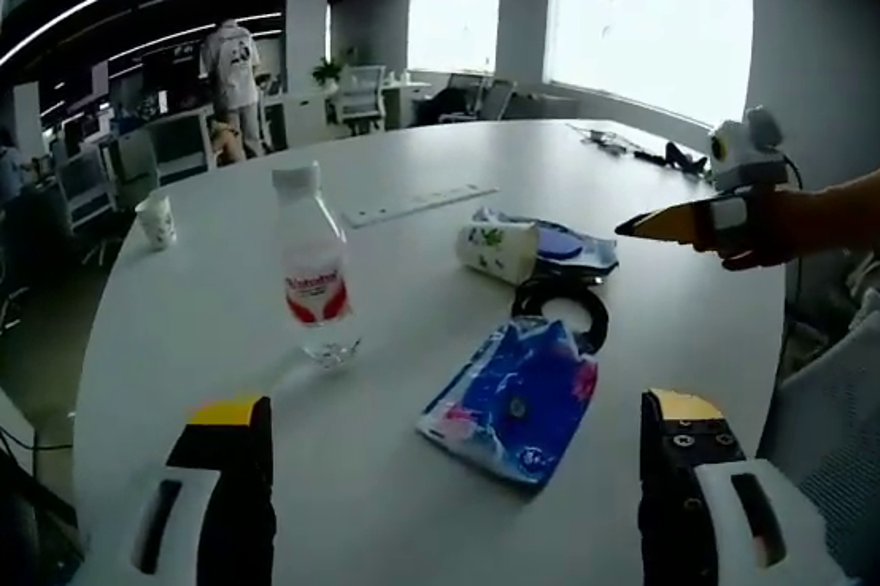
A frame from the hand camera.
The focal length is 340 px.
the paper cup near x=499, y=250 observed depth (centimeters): 36.0
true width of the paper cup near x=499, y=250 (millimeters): 60
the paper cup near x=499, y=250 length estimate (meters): 0.094
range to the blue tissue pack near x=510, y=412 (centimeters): 22.1
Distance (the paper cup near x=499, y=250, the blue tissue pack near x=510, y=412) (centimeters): 18.3
